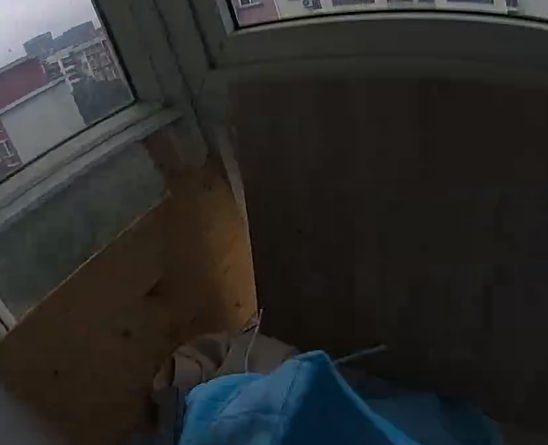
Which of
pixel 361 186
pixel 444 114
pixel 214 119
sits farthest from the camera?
pixel 214 119

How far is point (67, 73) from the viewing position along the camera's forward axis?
0.489m

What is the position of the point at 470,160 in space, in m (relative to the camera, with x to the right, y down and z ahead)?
(0.193, -0.066, 0.365)

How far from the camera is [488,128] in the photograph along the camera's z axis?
0.342 meters

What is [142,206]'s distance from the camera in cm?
58.8

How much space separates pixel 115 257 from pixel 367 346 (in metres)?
0.358

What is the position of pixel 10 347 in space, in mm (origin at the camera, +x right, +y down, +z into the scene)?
(-299, 137, 382)

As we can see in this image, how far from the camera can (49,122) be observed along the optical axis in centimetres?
47.6

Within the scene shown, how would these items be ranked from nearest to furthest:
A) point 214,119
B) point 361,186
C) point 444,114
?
point 444,114, point 361,186, point 214,119

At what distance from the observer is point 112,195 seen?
544 mm

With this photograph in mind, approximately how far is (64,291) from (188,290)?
0.646ft

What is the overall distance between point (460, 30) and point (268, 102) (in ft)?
0.800

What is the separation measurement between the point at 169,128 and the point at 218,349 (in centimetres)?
32.2

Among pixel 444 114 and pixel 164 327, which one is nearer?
pixel 444 114

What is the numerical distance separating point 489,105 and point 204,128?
1.352 feet

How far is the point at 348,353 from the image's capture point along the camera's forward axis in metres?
0.562

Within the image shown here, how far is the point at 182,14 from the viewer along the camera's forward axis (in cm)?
51.0

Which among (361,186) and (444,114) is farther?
(361,186)

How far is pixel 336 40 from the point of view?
0.434 m

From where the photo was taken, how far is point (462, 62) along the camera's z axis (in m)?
0.372

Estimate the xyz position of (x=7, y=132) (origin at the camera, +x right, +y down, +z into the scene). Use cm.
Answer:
(-32.2, -12.8, 43.0)

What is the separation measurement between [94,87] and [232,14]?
0.716ft
